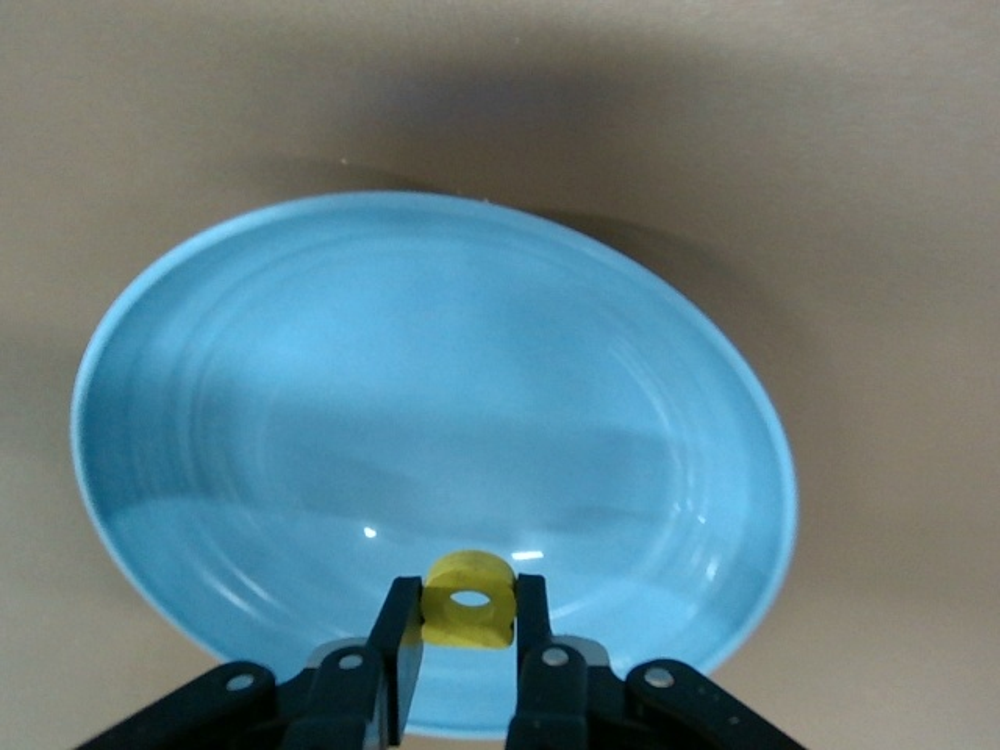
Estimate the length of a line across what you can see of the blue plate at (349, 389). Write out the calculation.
True size ≈ 18.0 cm
Edge pixels: (72, 438), (780, 428)
Size in the image = √((780 - 72)² + (438 - 428)²) = 708 px
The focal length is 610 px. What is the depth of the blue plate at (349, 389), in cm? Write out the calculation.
Depth = focal length × true size / size in the image = 610 × 18.0 / 708 = 15.5 cm
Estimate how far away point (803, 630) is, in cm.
21.8
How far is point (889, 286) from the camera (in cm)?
14.9
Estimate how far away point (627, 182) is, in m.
0.140
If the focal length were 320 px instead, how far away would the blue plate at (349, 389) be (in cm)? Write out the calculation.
Depth = focal length × true size / size in the image = 320 × 18.0 / 708 = 8.1 cm
